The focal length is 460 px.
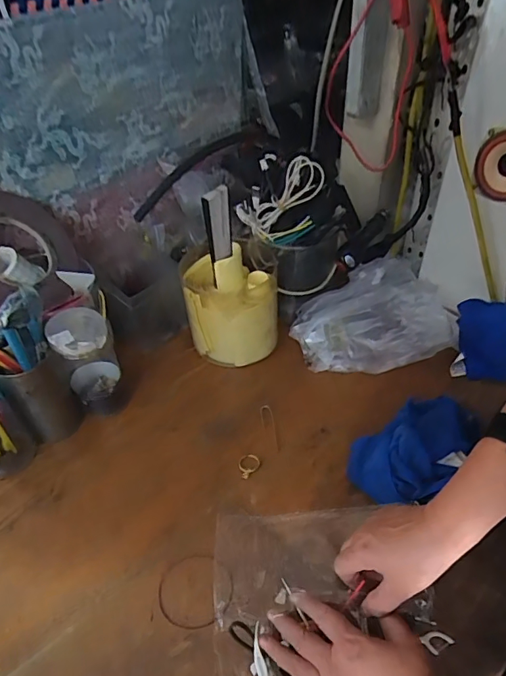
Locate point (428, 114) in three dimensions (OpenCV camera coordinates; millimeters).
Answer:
(233, -270, 682)

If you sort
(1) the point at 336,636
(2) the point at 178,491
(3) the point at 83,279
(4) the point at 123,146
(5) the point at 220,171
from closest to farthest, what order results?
(1) the point at 336,636, (2) the point at 178,491, (3) the point at 83,279, (4) the point at 123,146, (5) the point at 220,171

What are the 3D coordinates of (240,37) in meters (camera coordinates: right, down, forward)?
(-0.012, -0.389, 0.769)

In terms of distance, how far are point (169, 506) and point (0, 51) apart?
1.640 feet

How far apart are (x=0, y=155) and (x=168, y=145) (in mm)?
224

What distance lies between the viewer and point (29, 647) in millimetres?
381

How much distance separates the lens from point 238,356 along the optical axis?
63.9 cm

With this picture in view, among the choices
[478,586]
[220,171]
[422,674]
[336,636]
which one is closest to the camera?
[422,674]

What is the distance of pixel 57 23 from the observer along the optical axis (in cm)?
61.2

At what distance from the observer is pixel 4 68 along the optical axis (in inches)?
23.04

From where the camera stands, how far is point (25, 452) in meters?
0.554

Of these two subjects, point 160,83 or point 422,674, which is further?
point 160,83

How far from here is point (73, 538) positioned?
46.5 cm

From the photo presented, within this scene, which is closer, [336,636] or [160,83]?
[336,636]

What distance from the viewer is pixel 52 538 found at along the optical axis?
46.5cm

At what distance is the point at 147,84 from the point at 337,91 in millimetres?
241

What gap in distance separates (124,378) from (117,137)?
0.313 meters

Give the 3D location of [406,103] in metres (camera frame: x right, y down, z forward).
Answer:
(0.197, -0.273, 0.661)

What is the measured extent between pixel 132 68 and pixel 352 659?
704 millimetres

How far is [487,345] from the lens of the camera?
0.611 metres

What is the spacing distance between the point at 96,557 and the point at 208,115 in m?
0.634

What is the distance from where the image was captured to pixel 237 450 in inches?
21.52

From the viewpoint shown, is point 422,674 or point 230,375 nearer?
point 422,674
